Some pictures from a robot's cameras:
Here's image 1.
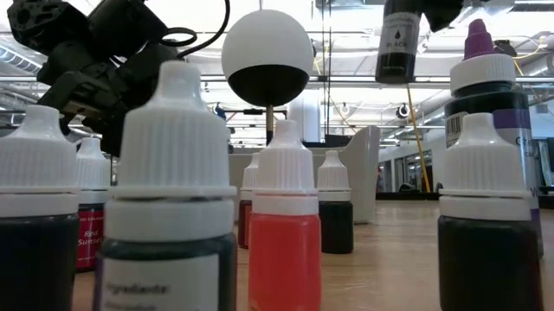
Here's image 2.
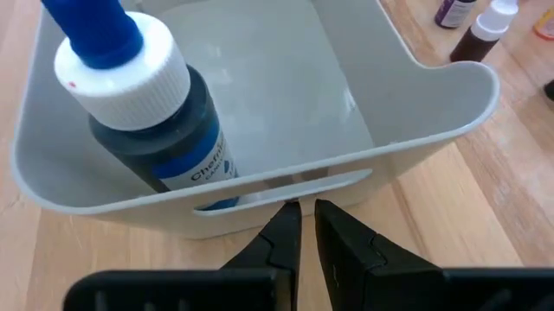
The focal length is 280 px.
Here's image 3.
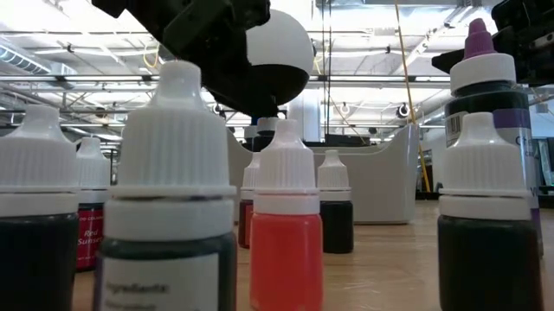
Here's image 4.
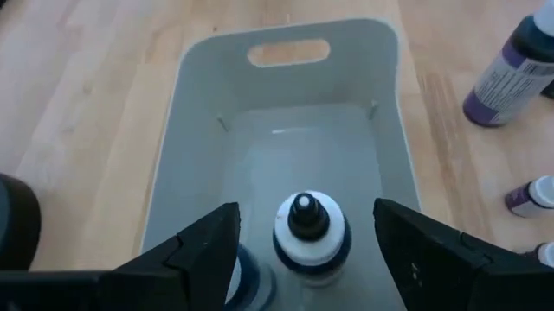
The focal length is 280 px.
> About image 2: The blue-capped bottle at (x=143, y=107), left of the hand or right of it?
left
